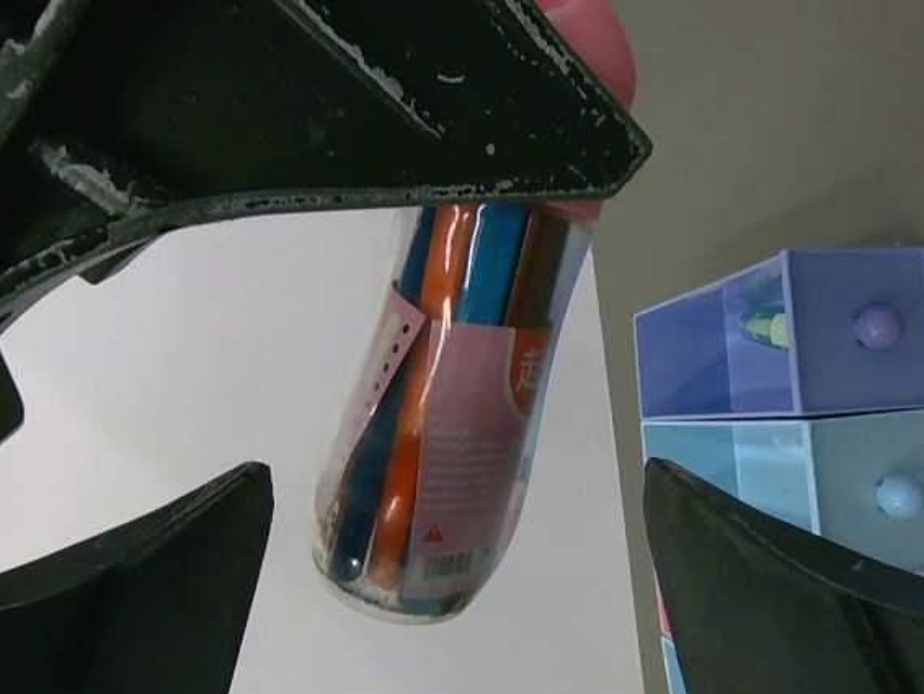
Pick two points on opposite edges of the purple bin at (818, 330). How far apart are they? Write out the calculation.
Real span ≈ 7.2 cm
Edges: (783, 252), (794, 414)
Apparent span = sqrt((794 - 783)^2 + (414 - 252)^2) = 162 px
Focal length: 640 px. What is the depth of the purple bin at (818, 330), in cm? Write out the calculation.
Distance = focal length * real span / apparent span = 640 * 7.2 / 162 = 28.4 cm
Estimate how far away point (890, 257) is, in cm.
28.8
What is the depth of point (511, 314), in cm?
12.3
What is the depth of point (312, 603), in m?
0.60
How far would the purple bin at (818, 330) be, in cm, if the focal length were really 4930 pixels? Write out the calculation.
Distance = focal length * real span / apparent span = 4930 * 7.2 / 162 = 219.1 cm
